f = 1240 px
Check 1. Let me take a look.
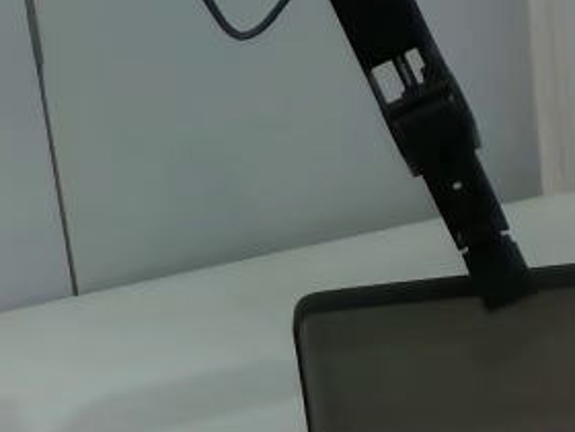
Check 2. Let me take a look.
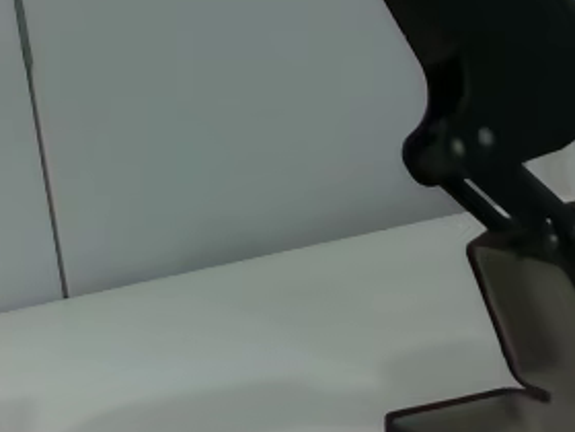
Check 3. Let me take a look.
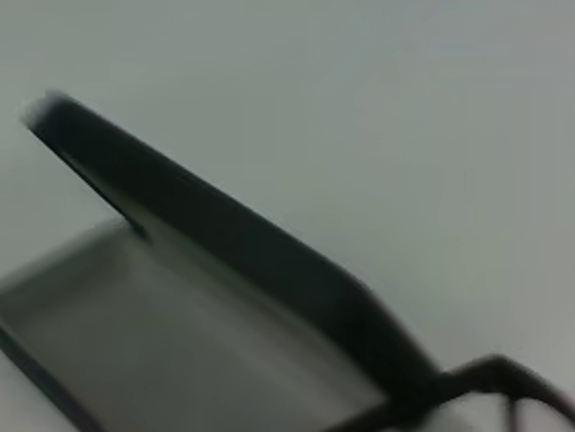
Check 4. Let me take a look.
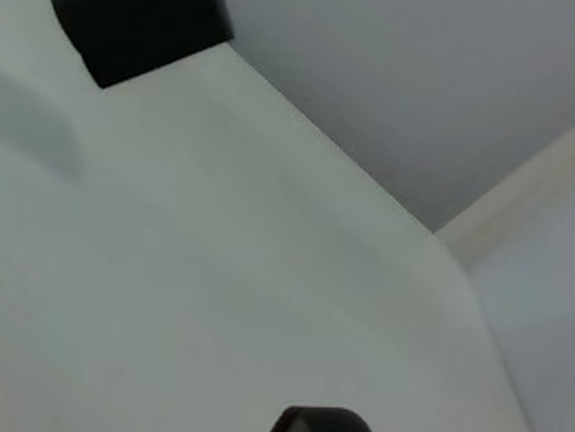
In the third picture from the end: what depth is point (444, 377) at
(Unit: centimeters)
59.1cm

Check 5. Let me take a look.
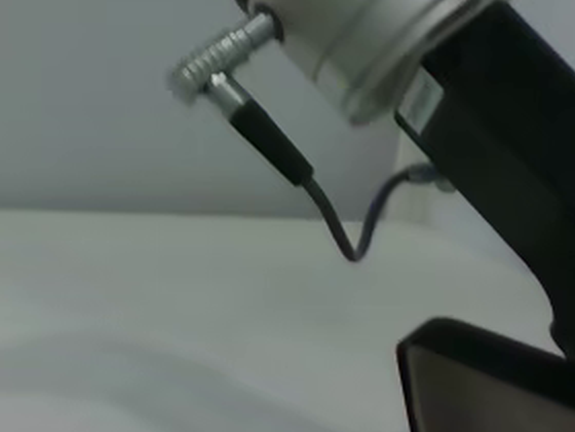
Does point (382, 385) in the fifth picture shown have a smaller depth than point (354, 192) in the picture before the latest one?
yes

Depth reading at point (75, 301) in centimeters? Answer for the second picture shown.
80.3cm

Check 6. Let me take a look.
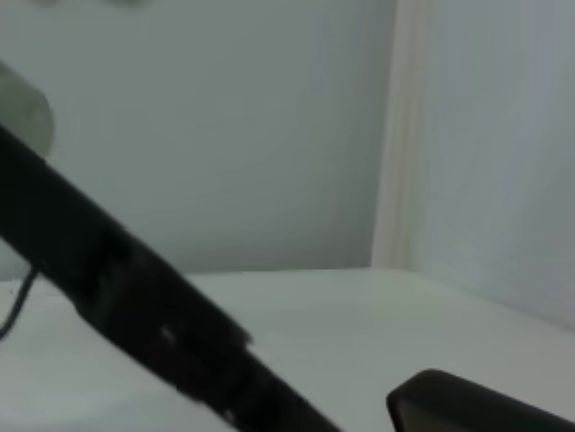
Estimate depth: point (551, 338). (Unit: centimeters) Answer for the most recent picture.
73.5cm

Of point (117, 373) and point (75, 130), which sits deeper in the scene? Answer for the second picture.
point (75, 130)

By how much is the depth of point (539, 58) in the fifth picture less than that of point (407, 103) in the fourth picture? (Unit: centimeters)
40.3cm

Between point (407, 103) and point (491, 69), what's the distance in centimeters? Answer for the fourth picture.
5.0cm

